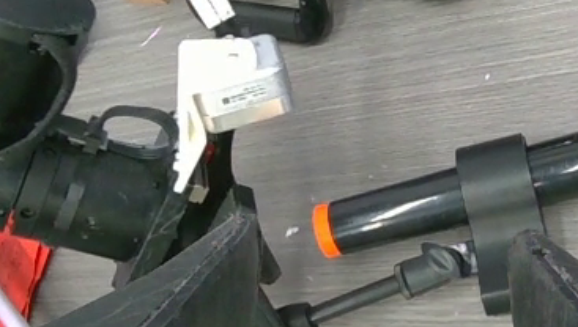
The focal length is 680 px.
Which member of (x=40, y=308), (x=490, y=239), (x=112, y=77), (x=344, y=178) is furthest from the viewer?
(x=112, y=77)

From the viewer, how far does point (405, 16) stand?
49.0 centimetres

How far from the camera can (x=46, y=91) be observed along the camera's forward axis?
0.292 m

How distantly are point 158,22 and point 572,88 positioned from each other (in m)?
0.365

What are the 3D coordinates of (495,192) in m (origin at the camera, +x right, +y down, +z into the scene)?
(0.111, 0.016, 0.355)

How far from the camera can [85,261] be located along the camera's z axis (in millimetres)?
567

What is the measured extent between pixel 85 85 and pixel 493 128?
14.87 inches

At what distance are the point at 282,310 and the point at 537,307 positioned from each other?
300mm

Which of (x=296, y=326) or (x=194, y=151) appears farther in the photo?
(x=296, y=326)

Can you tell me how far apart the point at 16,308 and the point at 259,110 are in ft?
1.022

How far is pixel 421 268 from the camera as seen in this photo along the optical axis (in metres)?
0.378

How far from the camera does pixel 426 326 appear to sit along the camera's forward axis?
1.341ft

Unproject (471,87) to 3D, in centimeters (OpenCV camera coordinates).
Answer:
(12.3, -5.1, 44.5)

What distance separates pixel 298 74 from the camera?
20.54 inches

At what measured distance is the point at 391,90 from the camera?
476 mm

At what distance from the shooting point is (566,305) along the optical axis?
0.095 metres

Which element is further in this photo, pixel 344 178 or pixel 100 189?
pixel 344 178

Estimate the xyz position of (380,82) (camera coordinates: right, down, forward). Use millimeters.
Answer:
(66, -58, 482)

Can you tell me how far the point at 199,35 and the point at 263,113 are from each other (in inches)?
11.61

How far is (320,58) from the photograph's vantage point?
1.694 feet

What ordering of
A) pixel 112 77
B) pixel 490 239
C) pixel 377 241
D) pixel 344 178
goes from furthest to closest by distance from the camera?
pixel 112 77, pixel 344 178, pixel 377 241, pixel 490 239

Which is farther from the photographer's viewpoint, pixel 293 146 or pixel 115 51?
pixel 115 51

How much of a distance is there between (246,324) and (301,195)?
0.344m
